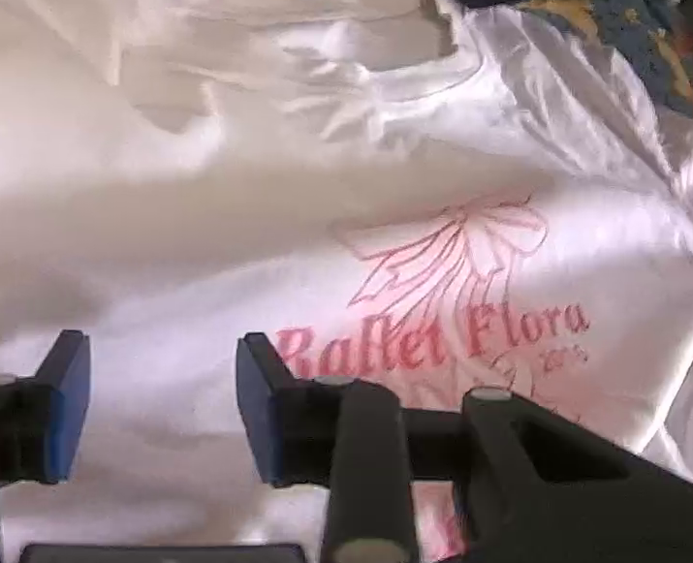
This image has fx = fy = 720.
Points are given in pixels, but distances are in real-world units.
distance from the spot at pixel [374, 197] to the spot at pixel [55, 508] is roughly 6.2 inches
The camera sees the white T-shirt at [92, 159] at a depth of 8.3 inches.
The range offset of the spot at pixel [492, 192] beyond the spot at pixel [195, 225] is 2.8 inches.
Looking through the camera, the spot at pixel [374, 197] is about 10.6 inches away.
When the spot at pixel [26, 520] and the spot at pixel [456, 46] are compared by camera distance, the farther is the spot at pixel [456, 46].
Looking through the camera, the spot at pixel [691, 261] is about 13.6 inches away.
